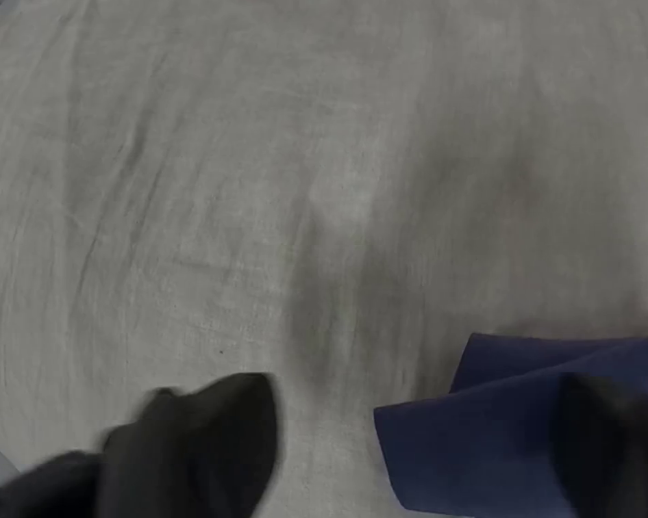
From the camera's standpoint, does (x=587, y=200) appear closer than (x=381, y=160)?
Yes

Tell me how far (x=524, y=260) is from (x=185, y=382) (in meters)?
0.15

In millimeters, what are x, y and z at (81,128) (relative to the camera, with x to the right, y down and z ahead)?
(-180, -84, 239)

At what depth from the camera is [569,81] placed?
0.14m

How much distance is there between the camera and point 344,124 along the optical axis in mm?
168

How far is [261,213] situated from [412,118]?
0.08 metres

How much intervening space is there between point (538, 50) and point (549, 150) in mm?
59

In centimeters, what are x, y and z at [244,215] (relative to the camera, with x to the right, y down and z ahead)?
(-3.6, -1.9, 17.2)

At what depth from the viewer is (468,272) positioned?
135 millimetres

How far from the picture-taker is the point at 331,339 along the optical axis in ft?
0.48

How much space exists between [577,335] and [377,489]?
91 millimetres

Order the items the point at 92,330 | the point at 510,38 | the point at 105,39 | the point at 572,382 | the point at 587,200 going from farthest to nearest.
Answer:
the point at 105,39, the point at 92,330, the point at 510,38, the point at 587,200, the point at 572,382

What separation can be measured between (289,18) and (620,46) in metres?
0.19

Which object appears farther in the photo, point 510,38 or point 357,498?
point 510,38

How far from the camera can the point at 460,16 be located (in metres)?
0.17

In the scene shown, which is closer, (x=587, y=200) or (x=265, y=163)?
(x=587, y=200)

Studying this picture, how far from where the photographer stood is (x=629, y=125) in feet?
0.41

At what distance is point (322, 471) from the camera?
134 millimetres

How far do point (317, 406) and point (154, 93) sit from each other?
204 millimetres

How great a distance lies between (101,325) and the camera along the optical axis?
184 millimetres

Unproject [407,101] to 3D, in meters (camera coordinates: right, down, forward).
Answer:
(0.036, -0.071, 0.162)

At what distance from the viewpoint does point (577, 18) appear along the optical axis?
0.14 m

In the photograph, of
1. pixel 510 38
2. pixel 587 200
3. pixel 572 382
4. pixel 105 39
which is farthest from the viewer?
pixel 105 39
